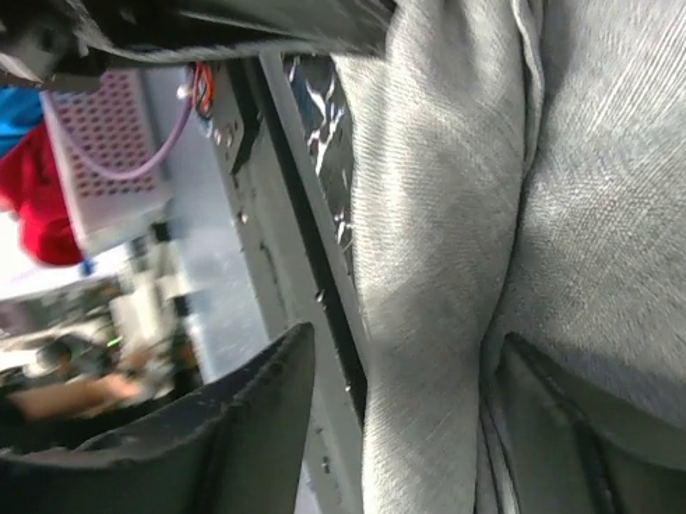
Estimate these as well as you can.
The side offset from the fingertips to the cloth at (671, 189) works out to 2 inches to the right.
